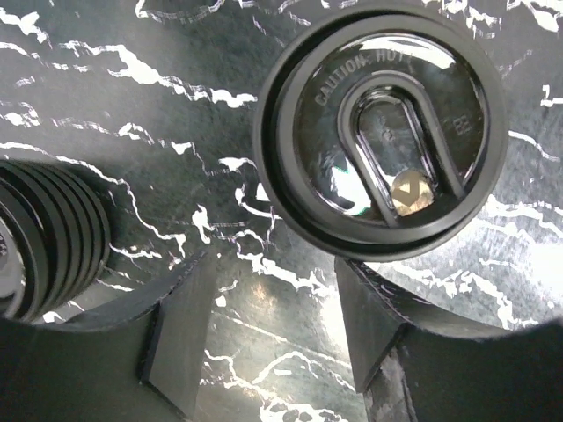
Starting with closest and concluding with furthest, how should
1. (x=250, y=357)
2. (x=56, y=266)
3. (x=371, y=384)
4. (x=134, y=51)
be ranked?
(x=371, y=384), (x=56, y=266), (x=134, y=51), (x=250, y=357)

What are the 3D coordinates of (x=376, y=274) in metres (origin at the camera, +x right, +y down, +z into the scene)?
(0.030, 0.019, 0.110)

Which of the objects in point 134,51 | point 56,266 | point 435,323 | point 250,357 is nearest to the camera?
point 435,323

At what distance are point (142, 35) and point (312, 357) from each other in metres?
0.23

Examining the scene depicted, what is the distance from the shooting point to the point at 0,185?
0.460 feet

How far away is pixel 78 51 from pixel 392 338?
0.23 metres

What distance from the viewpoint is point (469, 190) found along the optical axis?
107 millimetres

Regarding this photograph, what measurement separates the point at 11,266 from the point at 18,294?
0.043 feet

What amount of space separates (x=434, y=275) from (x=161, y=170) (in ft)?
0.62

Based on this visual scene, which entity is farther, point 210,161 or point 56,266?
point 210,161

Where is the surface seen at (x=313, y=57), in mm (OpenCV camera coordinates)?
(9, -48, 105)

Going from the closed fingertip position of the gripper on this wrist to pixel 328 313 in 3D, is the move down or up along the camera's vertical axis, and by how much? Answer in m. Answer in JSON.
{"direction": "down", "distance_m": 0.047}

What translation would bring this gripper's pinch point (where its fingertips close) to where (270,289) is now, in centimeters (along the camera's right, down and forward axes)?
(-0.6, 3.0, 7.7)

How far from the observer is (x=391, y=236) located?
10.9cm

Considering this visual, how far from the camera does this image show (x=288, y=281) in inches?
8.86

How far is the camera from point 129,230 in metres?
0.22

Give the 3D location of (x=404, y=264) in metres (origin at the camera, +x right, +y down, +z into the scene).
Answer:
(0.079, 0.033, 0.223)

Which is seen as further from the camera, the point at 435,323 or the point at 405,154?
the point at 405,154

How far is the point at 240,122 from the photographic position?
0.694 ft

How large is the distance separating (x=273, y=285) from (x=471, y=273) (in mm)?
131

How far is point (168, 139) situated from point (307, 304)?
0.455ft

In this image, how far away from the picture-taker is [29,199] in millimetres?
151

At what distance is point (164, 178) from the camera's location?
0.710 feet

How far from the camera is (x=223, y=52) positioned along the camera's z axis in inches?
8.10

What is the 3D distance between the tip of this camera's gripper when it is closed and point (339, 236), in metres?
0.04

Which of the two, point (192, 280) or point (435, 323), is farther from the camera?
point (192, 280)

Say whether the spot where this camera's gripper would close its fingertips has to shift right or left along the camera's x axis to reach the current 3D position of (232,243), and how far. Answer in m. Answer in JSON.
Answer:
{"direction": "left", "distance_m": 0.030}
